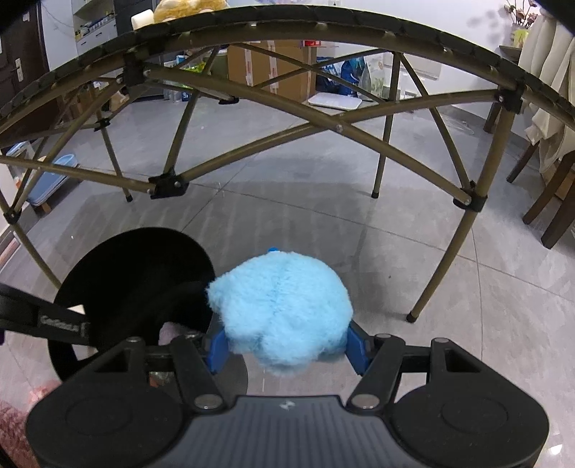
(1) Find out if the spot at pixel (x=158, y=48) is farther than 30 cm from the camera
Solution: No.
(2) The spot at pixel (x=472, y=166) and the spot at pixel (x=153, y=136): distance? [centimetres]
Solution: 165.1 cm.
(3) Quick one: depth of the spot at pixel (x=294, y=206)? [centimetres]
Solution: 76.6 cm.
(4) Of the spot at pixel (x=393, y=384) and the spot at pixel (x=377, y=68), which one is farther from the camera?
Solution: The spot at pixel (x=377, y=68).
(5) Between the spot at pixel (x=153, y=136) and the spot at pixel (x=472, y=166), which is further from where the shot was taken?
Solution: The spot at pixel (x=153, y=136).
